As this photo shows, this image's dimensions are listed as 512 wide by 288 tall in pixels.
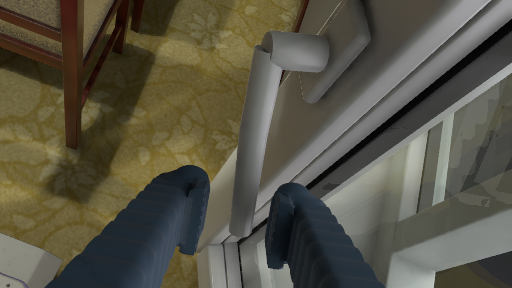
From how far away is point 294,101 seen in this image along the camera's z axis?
339mm

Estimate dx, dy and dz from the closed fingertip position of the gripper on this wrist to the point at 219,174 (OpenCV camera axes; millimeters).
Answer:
(-27, -11, 217)

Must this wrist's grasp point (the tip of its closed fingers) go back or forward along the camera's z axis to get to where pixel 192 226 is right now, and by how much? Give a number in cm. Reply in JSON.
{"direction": "back", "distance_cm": 3.4}

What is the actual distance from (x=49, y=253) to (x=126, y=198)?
1.003 feet

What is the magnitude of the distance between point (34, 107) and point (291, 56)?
1.496 m

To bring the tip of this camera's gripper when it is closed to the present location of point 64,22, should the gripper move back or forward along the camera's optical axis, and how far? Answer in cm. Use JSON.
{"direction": "forward", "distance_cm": 69.7}

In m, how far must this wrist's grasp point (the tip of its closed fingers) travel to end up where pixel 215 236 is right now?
0.246

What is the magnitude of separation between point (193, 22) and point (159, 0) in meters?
0.154

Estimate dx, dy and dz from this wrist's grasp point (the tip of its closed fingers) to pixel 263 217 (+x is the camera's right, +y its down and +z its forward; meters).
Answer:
(0.019, 0.029, 0.182)

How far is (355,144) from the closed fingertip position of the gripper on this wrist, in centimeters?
9.4

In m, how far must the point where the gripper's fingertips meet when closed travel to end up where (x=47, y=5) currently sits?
0.845

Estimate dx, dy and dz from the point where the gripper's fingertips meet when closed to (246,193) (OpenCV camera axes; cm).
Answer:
(0.6, -1.3, -0.3)

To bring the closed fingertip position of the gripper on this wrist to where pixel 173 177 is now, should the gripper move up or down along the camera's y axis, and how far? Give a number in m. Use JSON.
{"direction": "up", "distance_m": 0.024}

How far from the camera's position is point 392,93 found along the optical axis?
0.267 m

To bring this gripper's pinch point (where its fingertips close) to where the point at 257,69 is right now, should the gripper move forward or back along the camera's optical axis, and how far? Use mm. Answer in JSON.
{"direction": "back", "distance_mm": 34}

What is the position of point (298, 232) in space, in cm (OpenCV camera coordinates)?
(2.1, 4.3, 24.1)

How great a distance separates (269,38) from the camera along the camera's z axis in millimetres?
261

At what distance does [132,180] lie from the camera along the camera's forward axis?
61.97 inches

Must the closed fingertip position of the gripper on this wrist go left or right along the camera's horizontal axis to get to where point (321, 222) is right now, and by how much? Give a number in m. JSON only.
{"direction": "right", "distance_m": 0.044}

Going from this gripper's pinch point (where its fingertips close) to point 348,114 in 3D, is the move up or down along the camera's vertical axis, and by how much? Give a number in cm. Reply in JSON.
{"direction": "up", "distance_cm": 6.0}
